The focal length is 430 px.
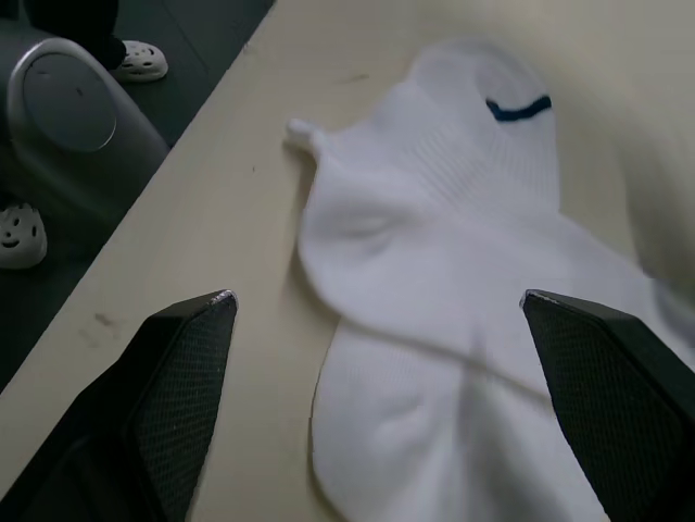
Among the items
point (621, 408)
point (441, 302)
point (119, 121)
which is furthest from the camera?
point (119, 121)

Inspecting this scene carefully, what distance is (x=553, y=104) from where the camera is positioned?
9.42 inches

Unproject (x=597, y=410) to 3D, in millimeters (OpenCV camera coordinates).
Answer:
(43, 26, 73)

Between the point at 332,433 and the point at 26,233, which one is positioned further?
the point at 26,233

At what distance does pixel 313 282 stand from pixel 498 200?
0.095m

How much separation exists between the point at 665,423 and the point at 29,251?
855 mm

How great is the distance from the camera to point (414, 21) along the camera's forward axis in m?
0.221

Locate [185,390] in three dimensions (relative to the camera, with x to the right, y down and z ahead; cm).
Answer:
(-2.7, 2.2, 7.1)

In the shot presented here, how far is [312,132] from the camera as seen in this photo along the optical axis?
0.157 m

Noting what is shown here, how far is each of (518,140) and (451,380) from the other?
13.3cm

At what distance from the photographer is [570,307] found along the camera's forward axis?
8.4 cm

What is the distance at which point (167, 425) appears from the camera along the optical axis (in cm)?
6.5

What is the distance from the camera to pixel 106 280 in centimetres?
11.3

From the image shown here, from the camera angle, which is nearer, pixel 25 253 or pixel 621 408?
pixel 621 408

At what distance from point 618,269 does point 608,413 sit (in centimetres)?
15.7

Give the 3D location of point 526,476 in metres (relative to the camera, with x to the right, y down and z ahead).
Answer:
(0.053, 0.064, 0.124)

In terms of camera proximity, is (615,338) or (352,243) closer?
(615,338)

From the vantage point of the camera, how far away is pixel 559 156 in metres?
0.220

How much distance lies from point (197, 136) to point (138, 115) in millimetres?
207

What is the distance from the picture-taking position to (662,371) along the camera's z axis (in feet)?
0.206

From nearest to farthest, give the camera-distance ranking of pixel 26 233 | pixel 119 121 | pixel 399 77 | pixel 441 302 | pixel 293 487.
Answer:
pixel 293 487, pixel 441 302, pixel 399 77, pixel 119 121, pixel 26 233

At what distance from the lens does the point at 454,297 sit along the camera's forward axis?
0.473 feet

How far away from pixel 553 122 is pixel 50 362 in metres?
0.247
